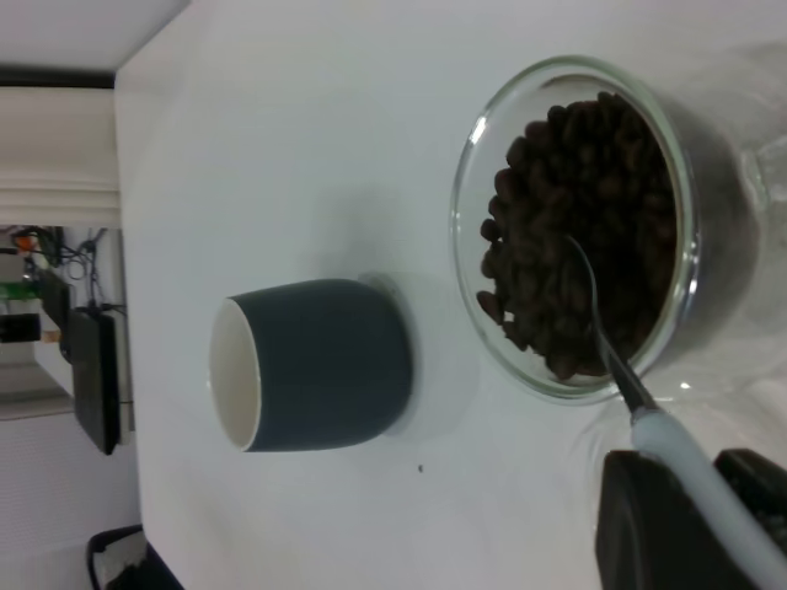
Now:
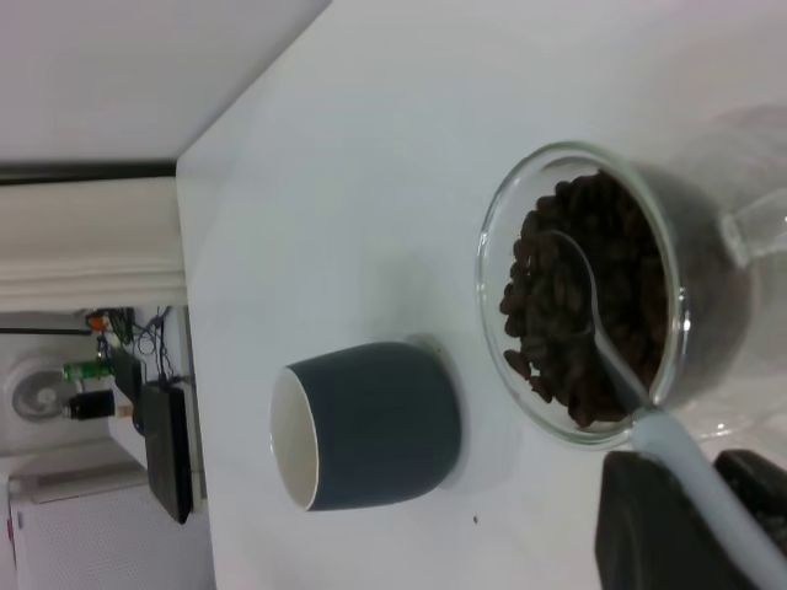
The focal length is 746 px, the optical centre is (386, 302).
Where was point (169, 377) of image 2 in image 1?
[99, 305]
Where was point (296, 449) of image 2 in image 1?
[236, 386]
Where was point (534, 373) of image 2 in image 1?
[508, 318]
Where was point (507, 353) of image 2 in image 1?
[479, 294]
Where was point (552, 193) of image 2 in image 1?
[544, 119]
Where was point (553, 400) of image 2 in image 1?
[528, 348]
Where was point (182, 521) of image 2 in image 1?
[108, 452]
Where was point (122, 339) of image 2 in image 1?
[51, 262]
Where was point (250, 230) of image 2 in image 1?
[193, 152]
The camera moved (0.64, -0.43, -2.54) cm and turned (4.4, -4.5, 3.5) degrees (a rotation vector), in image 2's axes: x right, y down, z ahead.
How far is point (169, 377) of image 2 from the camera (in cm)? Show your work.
In image 1: (99, 305)
Lens distortion: small
Without the rotation = (99, 305) rotated by (-4.4, 4.5, -3.5) degrees = (166, 377)
Disparity in x = 166 − 169 = -3 px, too small to triangulate
Depth ≈ 161.7 cm
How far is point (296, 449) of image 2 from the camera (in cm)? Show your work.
In image 1: (236, 386)
Lens distortion: small
Without the rotation = (236, 386) rotated by (-4.4, 4.5, -3.5) degrees = (302, 450)
Disparity in x = 302 − 296 = 6 px, too small to triangulate
Depth ≈ 42.3 cm
